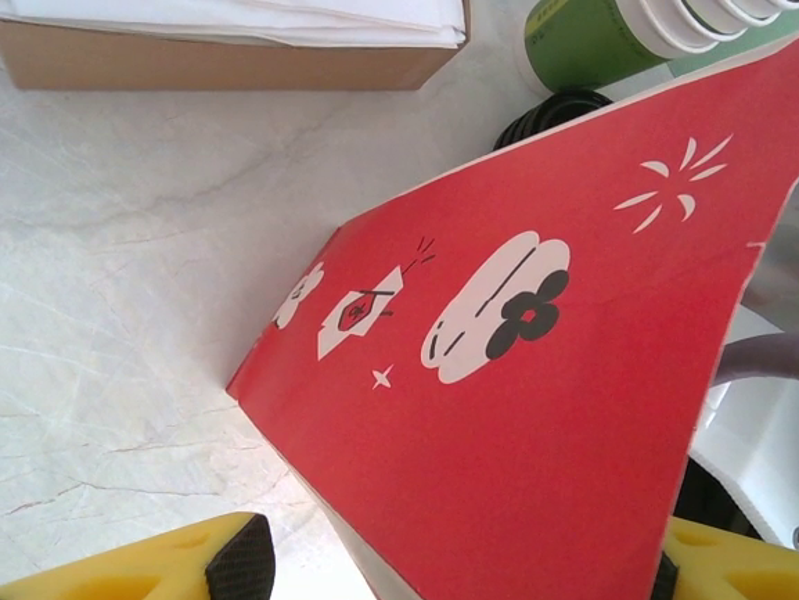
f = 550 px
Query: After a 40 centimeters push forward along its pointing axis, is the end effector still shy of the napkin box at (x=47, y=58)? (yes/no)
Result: no
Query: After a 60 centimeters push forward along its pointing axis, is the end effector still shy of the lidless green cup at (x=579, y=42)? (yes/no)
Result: no
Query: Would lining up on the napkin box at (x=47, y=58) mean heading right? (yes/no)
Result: no
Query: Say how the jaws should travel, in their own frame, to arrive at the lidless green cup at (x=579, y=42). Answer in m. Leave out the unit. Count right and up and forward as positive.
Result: +0.085, +0.088, +0.294
